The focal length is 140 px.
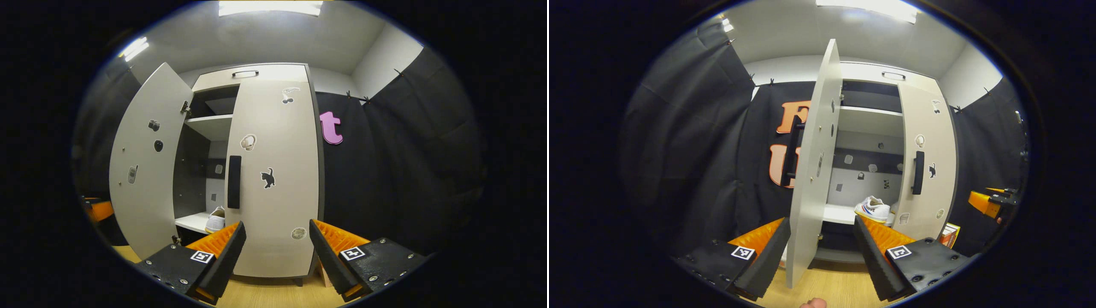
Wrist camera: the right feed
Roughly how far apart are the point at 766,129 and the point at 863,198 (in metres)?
0.941

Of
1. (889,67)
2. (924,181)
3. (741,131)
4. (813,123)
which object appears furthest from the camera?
(741,131)

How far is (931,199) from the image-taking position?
34.0cm

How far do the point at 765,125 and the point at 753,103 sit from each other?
11.05 inches

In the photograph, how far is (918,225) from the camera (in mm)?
338

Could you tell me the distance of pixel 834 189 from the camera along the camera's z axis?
0.706m

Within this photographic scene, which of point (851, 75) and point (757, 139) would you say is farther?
point (757, 139)

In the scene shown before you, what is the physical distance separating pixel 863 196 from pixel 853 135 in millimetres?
376

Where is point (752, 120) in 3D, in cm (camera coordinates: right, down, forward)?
(-57.7, -34.2, 101.0)

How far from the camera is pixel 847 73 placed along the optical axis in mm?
528

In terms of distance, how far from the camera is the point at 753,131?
100.3 centimetres

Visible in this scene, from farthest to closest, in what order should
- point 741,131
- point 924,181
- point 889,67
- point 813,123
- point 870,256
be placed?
point 741,131, point 889,67, point 924,181, point 813,123, point 870,256

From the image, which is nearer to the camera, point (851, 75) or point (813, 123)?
point (813, 123)

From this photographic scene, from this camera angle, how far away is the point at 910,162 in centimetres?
36.7

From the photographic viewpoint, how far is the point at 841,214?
513mm

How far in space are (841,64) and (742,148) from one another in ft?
3.101

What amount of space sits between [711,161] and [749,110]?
0.593 metres

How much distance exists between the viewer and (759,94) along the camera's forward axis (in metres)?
1.084

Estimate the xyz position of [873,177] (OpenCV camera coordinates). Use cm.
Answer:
(27.3, 12.3, 68.0)

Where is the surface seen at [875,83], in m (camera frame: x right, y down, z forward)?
(0.245, -0.381, 0.506)

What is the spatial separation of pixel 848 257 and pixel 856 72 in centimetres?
96.7

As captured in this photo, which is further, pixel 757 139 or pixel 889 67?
pixel 757 139

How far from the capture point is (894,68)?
49.7cm
